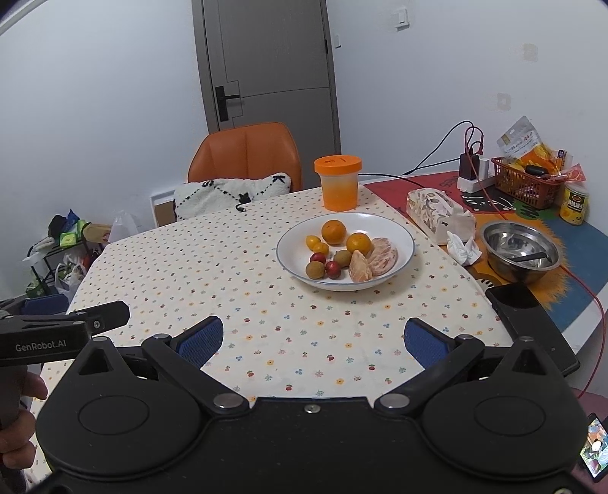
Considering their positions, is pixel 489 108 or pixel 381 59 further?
pixel 381 59

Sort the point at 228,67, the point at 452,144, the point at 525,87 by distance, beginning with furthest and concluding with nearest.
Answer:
1. the point at 228,67
2. the point at 452,144
3. the point at 525,87

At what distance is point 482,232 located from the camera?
0.388 m

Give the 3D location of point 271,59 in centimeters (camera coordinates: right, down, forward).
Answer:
(-25.6, -122.3, 149.9)

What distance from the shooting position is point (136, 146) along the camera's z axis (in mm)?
1482

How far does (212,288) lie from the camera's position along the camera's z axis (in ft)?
1.380

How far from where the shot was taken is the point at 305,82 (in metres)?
1.642

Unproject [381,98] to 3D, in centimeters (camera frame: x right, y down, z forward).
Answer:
(35.6, -77.8, 127.6)

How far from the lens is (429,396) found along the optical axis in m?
0.057

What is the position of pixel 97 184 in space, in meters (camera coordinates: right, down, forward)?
(-1.447, -0.451, 1.478)

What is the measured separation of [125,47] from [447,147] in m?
1.916

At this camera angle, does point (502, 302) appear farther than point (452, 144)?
No

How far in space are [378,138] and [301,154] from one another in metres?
0.616

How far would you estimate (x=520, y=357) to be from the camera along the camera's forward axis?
67 mm

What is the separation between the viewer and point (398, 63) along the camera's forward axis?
1046 mm

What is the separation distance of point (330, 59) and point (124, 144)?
1.471 meters

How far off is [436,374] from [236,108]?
6.109 ft

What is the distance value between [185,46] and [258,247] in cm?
163.3

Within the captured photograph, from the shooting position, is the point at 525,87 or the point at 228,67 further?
the point at 228,67

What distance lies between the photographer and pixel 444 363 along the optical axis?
0.071 m

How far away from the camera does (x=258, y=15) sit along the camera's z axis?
1.316 meters

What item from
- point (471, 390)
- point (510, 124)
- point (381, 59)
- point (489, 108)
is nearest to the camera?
point (471, 390)

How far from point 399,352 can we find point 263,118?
174.2 cm
